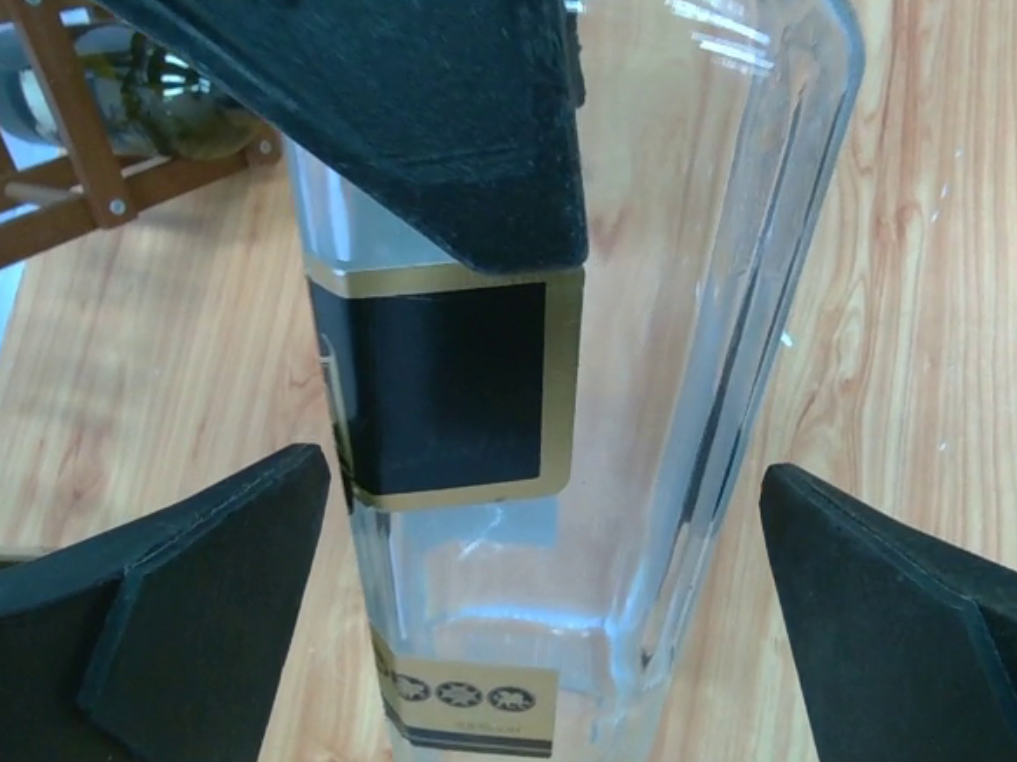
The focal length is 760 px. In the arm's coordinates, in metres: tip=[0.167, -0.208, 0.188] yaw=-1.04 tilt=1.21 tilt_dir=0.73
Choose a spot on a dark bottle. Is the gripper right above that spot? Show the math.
Dark bottle: at (107, 100)
Going straight down, the gripper lands at: (541, 469)
Error right in the picture ≈ -0.307 m
Error up in the picture ≈ 0.230 m
Picture right, in the arm's axes = (cos(yaw), sin(yaw)) = (cos(-1.04), sin(-1.04)) = (0.506, -0.862)
Picture up, in the arm's axes = (-sin(yaw), cos(yaw)) = (0.862, 0.506)
Move = error right × picture right + error up × picture up = -0.307 × (0.506, -0.862) + 0.230 × (0.862, 0.506) = (0.043, 0.381) m
New position = tip + move = (0.167, -0.208) + (0.043, 0.381) = (0.210, 0.173) m
Length of the move = √(0.043² + 0.381²) = 0.383 m
Lined up (within 0.02 m)? 0.383 ≥ 0.02, so no
